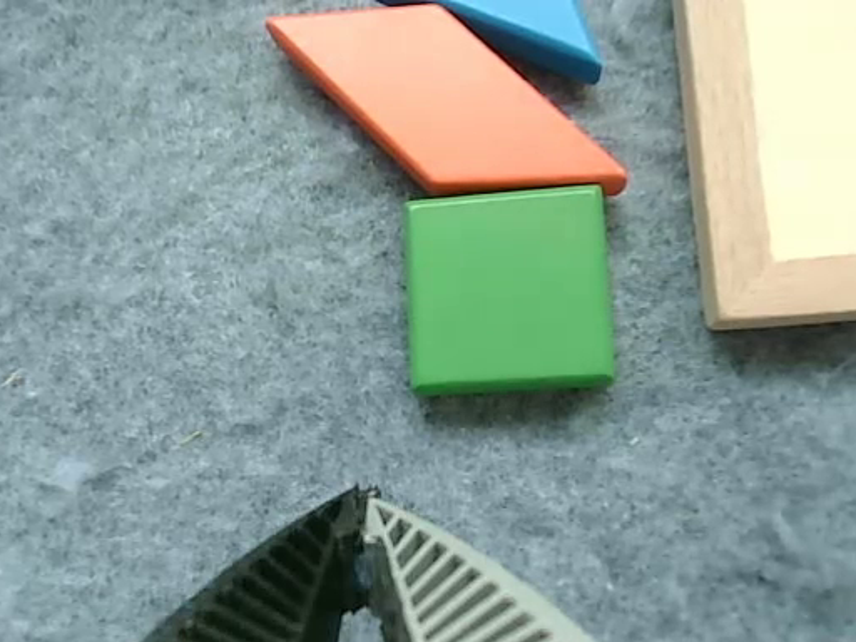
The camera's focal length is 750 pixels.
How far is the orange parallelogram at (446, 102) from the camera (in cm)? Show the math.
Physical size ≈ 2.6 cm
Opposite edges: (395, 159), (492, 53)
Apparent size = √((492 - 395)² + (159 - 53)²) = 144 px
Distance from the camera = focal length × physical size / apparent size = 750 × 2.6 / 144 = 13.5 cm
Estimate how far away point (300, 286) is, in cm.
14.7
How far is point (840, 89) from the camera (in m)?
0.131
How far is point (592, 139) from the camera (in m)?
0.141
